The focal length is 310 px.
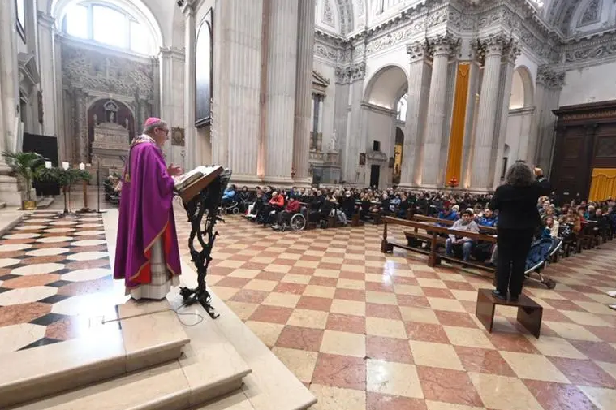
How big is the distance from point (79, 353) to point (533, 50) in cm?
2501

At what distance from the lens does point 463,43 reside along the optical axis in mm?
16565

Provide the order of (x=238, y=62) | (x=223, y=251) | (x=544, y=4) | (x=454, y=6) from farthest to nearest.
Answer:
1. (x=544, y=4)
2. (x=454, y=6)
3. (x=238, y=62)
4. (x=223, y=251)

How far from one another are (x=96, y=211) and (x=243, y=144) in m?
4.65

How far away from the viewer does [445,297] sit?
154 inches

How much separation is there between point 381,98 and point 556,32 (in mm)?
11422

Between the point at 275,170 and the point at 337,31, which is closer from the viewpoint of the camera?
the point at 275,170

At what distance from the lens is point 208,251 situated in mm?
2763

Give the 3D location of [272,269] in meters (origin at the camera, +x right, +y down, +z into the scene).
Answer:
(-0.53, 0.99, 4.75)

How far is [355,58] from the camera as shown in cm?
2155

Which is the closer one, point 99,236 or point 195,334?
point 195,334

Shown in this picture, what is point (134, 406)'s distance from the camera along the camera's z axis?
5.32 feet

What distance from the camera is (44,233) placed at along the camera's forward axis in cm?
573

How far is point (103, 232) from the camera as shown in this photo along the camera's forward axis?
238 inches

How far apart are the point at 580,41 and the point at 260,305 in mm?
26532

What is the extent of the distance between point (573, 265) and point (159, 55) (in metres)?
23.0

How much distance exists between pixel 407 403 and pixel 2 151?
34.5 ft

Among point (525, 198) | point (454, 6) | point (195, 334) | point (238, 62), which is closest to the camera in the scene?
point (195, 334)

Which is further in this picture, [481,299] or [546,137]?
[546,137]

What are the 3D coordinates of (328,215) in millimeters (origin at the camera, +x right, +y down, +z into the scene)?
(609, 321, 9006)

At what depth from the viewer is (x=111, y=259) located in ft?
14.0

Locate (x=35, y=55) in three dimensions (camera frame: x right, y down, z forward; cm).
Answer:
(-1062, -580, 1306)

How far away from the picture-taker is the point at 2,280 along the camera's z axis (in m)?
3.39
